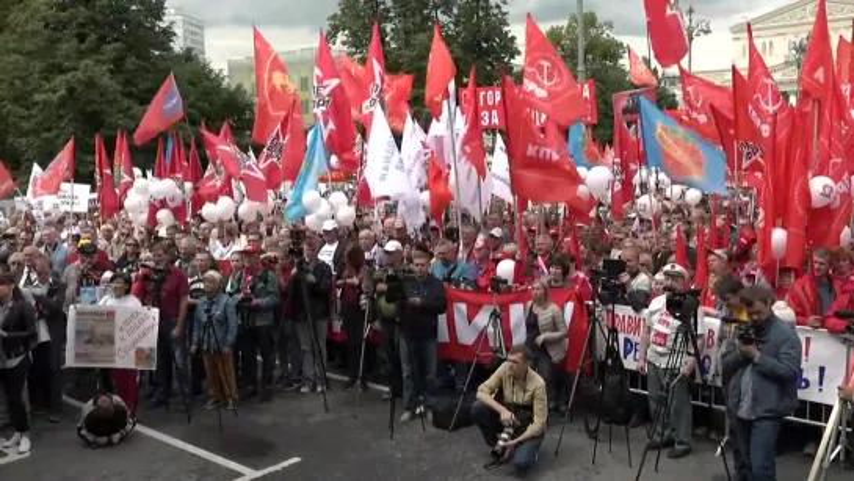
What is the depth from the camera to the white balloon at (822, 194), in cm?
811.7
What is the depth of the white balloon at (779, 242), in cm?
791.0
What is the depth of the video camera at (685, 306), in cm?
682.0
